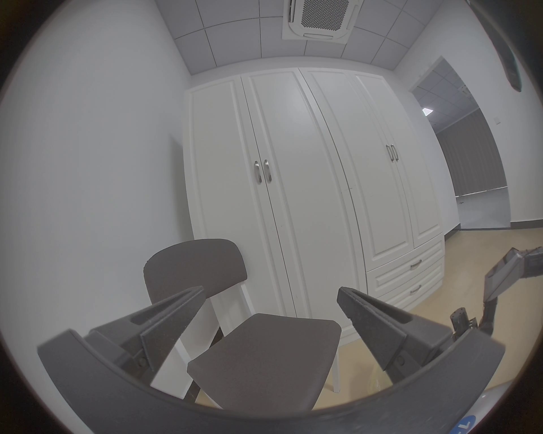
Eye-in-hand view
the spot at pixel x=160, y=113 depth value: 748 millimeters.
Euclidean the spot at pixel x=368, y=184–the spot at pixel x=196, y=264: 868 millimeters.
deeper of the spot at pixel x=368, y=184 and the spot at pixel x=182, y=229: The spot at pixel x=182, y=229.
